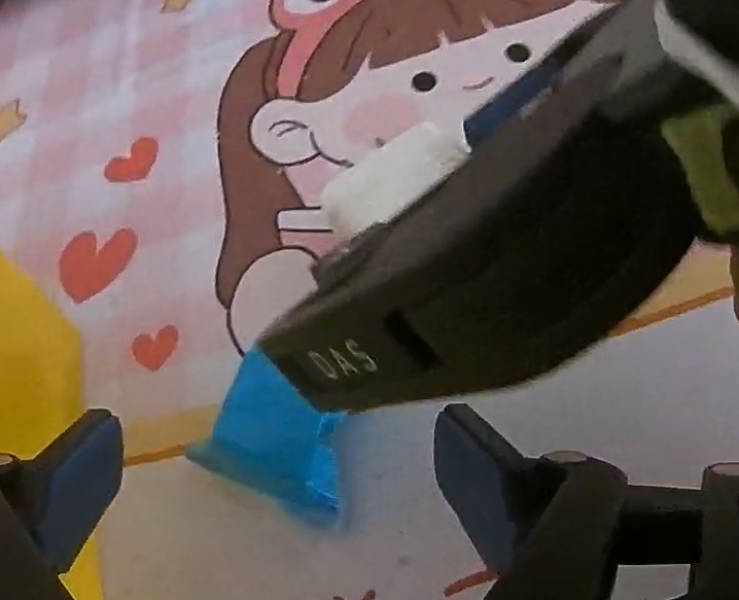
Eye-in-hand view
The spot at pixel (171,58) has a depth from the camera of 322 millimeters.
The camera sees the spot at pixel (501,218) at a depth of 89 millimeters.
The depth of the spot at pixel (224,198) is 267 millimeters.
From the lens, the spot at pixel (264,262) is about 246 millimeters away.
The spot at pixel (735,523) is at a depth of 81 millimeters.
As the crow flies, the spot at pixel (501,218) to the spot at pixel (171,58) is 273 millimeters.
